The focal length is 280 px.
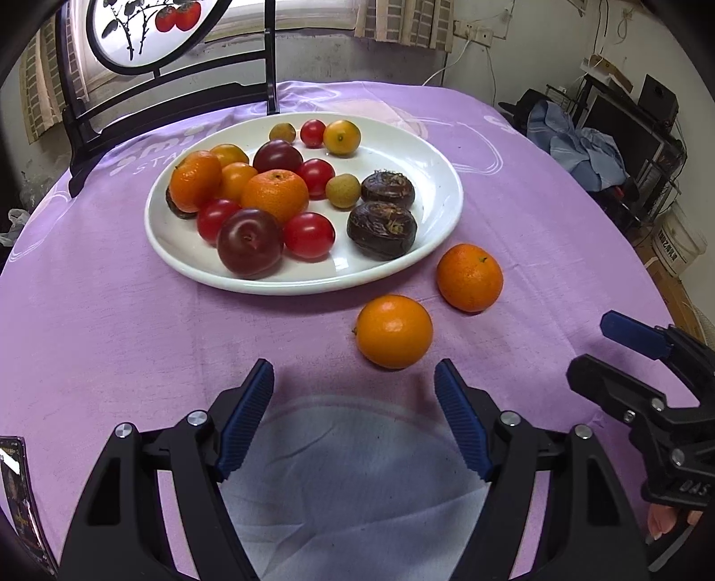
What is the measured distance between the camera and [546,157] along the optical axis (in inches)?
13.23

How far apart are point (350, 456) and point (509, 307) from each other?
14.2cm

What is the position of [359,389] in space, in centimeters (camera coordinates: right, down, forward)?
(0.3, 4.9, 13.5)

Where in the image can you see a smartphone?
(18, 492)

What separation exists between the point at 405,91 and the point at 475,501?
22.27 inches

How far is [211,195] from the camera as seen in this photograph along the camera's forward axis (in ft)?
0.519

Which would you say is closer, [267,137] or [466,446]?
[466,446]

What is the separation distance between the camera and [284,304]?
0.520ft

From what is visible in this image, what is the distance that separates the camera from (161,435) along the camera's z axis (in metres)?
0.067

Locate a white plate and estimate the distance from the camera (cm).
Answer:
(313, 286), 12.5 cm

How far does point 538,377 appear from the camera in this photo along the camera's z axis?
5.59 inches

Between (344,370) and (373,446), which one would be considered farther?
(344,370)

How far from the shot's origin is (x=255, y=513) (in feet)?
0.309

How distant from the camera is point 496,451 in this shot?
0.063 meters

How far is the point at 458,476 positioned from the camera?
111 mm

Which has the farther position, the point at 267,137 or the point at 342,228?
the point at 267,137

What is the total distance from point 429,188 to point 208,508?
245mm

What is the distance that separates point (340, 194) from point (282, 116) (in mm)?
165

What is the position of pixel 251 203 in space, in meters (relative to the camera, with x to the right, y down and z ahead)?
(-0.063, -0.057, 0.157)
